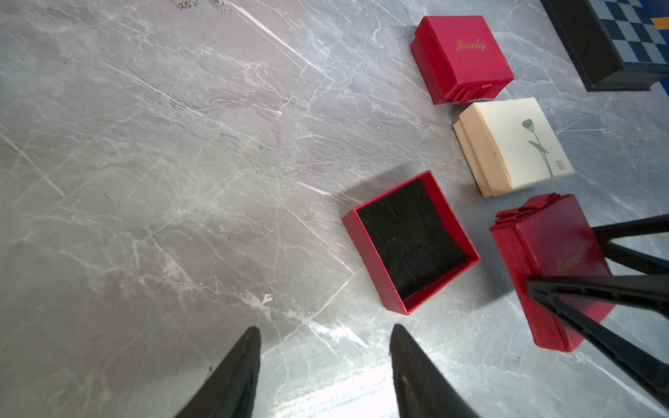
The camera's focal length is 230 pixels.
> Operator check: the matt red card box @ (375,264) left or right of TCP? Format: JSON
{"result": "right"}
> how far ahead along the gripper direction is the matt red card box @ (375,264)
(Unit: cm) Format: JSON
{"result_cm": 8.2}
